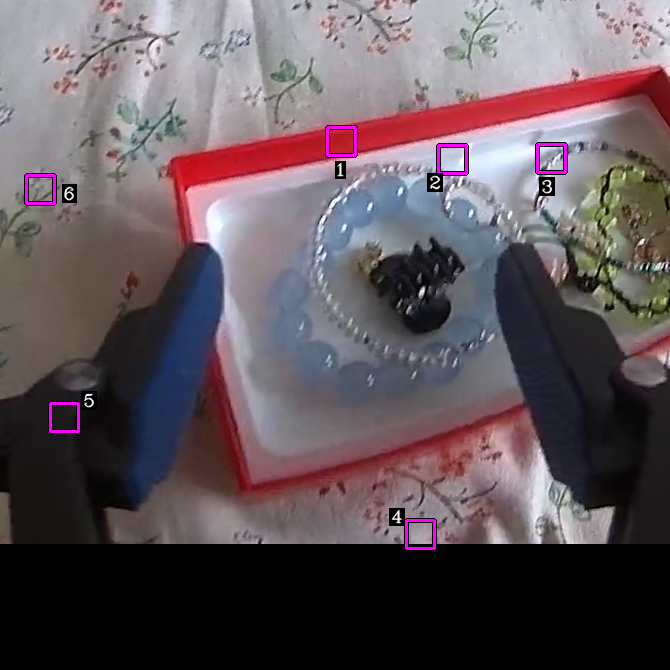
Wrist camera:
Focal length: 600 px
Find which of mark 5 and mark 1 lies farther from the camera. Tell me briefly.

Mark 1 is the more distant one.

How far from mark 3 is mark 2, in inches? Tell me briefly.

The distance is about 1.4 inches.

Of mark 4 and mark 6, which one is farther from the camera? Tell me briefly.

Mark 6 lies farther out.

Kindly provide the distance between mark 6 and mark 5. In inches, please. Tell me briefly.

Looks like 6.3 inches.

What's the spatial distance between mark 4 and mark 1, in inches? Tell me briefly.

Roughly 4.9 inches.

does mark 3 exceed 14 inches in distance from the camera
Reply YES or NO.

NO

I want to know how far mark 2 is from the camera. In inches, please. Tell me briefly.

Around 7.4 inches.

